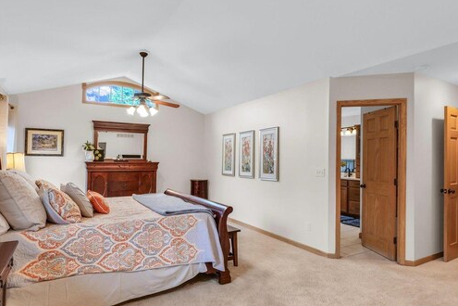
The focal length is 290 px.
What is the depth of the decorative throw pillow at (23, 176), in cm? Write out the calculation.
Edges: (6, 169), (37, 191)
True size ≈ 37.2 cm
Size in pixels = √((37 - 6)² + (191 - 169)²) = 38 px
Depth = focal length · true size / size in pixels = 290 · 37.2 / 38 = 283.9 cm
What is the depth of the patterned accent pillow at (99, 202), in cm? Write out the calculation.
Edges: (92, 191), (105, 214)
True size ≈ 27.3 cm
Size in pixels = √((105 - 92)² + (214 - 191)²) = 26 px
Depth = focal length · true size / size in pixels = 290 · 27.3 / 26 = 304.5 cm
